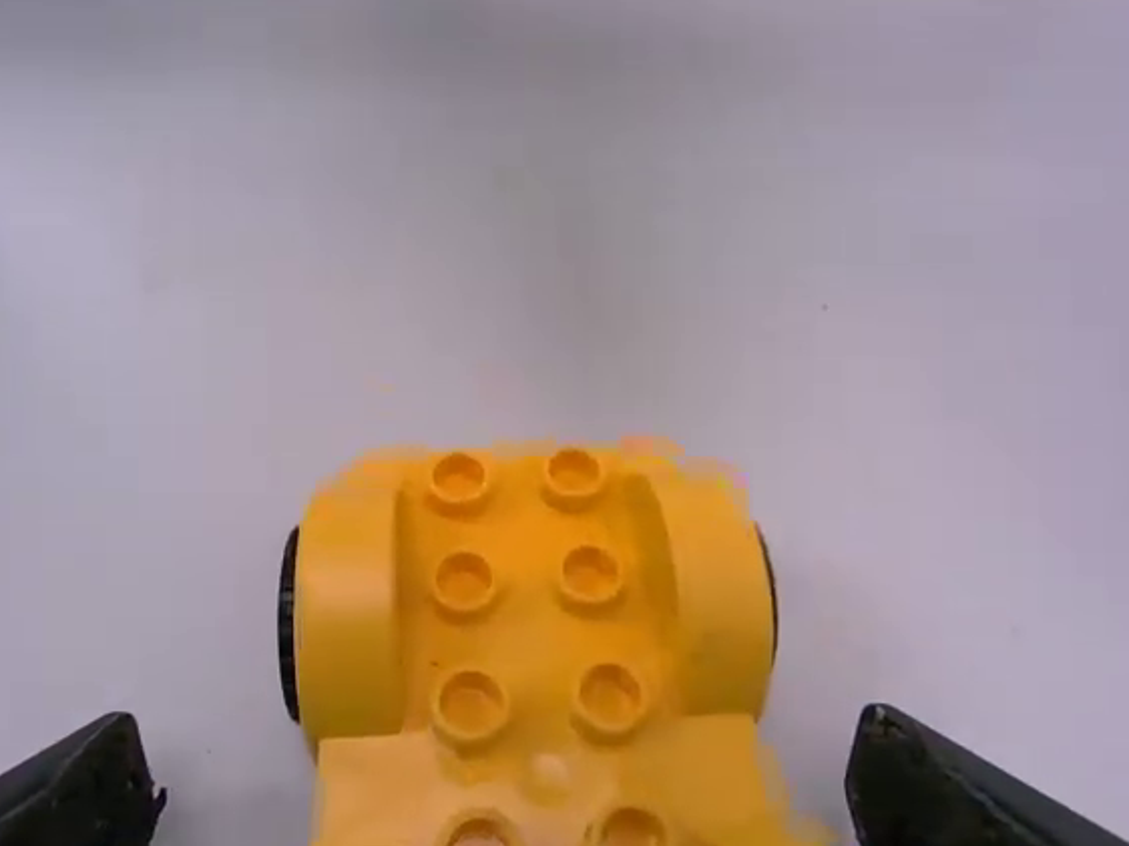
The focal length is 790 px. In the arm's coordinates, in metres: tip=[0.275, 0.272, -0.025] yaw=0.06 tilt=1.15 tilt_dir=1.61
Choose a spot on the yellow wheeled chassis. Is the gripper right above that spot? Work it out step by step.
Yellow wheeled chassis: at (529, 617)
Going straight down, the gripper lands at: (500, 754)
Offset right in the image ≈ 0.003 m
Offset up in the image ≈ 0.015 m
Image right, in the arm's axes = (cos(yaw), sin(yaw)) = (cos(0.06), sin(0.06)) = (0.998, 0.060)
Image up, in the arm's axes = (-sin(yaw), cos(yaw)) = (-0.060, 0.998)
Move = offset right * image right + offset up * image up = 0.003 * (0.998, 0.060) + 0.015 * (-0.060, 0.998) = (0.002, 0.015) m
New position = tip + move = (0.275, 0.272) + (0.002, 0.015) = (0.277, 0.287) m
Distance to move = sqrt(0.002^2 + 0.015^2) = 0.015 m
Lined up (within 0.02 m)? 0.015 < 0.02, so yes
